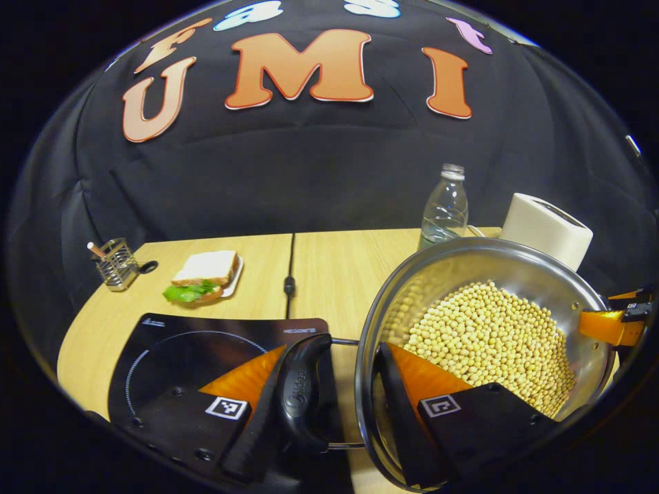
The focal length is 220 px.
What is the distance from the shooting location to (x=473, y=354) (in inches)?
5.62

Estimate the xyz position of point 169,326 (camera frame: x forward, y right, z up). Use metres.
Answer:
(0.199, -0.196, -0.109)

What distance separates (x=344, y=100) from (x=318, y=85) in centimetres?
6.6

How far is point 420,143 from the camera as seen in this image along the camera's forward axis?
0.42 meters

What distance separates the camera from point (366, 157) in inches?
17.33

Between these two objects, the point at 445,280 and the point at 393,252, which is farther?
the point at 393,252

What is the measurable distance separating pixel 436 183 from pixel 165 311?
628 mm

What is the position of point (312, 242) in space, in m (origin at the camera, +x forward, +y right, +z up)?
(0.424, -0.033, 0.010)

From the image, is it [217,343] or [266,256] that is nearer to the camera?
[217,343]

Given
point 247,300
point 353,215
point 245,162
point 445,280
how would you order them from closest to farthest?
point 445,280 → point 247,300 → point 245,162 → point 353,215

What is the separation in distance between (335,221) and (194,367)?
44.5 cm

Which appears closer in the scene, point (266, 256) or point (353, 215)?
point (266, 256)

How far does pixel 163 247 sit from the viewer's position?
0.44 metres

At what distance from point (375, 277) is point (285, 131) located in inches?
14.57

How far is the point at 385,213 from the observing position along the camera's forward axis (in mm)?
519

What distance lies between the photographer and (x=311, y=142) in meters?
0.41

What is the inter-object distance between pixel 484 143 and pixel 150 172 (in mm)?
883

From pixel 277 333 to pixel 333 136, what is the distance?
42.2 cm

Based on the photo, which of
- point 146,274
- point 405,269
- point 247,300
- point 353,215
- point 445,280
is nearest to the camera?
point 405,269

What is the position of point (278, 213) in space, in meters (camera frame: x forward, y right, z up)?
(0.498, -0.119, 0.090)

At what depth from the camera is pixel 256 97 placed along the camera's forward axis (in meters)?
0.33

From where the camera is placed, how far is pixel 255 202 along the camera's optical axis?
0.48 metres

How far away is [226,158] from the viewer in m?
0.41
